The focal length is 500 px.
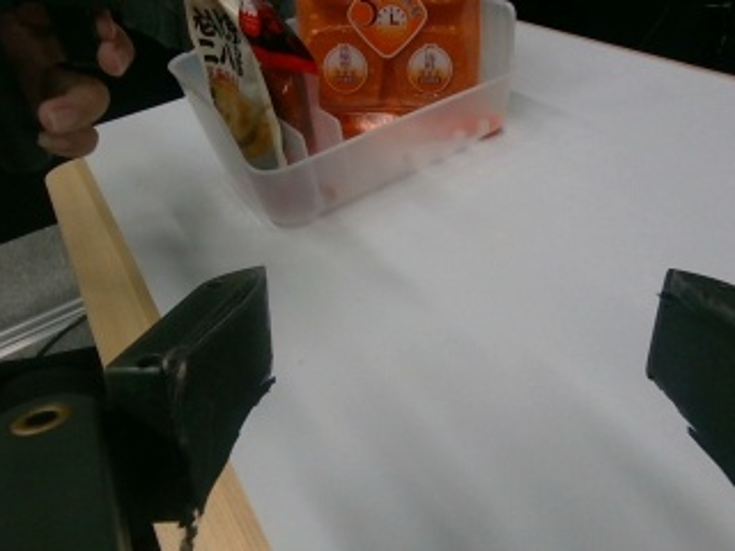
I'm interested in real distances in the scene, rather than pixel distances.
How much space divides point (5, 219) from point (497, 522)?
1521mm

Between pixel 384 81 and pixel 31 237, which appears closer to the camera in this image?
pixel 384 81

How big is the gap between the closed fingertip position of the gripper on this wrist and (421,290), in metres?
0.18

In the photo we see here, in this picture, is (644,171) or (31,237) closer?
(644,171)

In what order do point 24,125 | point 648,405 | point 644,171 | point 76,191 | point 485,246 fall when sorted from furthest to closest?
point 76,191 → point 644,171 → point 485,246 → point 24,125 → point 648,405

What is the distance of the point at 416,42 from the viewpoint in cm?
39.0

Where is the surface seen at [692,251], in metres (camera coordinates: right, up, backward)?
(0.190, 0.014, -0.275)

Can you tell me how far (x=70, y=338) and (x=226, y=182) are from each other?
1.09 metres

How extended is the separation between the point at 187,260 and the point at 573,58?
16.73 inches

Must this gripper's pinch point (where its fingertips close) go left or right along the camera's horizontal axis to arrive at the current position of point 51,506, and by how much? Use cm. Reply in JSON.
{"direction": "left", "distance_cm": 4.8}

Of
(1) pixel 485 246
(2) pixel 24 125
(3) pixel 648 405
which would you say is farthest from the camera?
(1) pixel 485 246

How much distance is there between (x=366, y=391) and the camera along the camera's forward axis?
0.25 metres

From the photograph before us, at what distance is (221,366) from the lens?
74mm

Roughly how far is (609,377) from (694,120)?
0.27 m

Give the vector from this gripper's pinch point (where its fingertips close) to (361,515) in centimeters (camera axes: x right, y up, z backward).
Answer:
(-2.0, -9.1, -9.2)

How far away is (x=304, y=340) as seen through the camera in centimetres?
27.8

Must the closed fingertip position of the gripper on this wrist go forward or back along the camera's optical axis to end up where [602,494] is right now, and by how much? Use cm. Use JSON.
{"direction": "forward", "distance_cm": 7.9}

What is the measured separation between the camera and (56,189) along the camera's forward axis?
50.4cm

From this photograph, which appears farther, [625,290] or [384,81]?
[384,81]

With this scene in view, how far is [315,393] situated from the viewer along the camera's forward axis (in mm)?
250

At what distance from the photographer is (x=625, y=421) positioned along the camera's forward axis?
0.688ft

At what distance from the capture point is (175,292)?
325mm

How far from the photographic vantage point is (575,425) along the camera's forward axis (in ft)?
0.70

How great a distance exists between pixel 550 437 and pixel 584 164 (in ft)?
0.74

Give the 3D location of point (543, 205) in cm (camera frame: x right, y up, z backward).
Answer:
(11.9, 4.7, -32.9)

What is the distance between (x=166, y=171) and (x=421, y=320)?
29.1 cm

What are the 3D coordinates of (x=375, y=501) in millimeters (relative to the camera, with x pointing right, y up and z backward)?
(4, -93, -206)
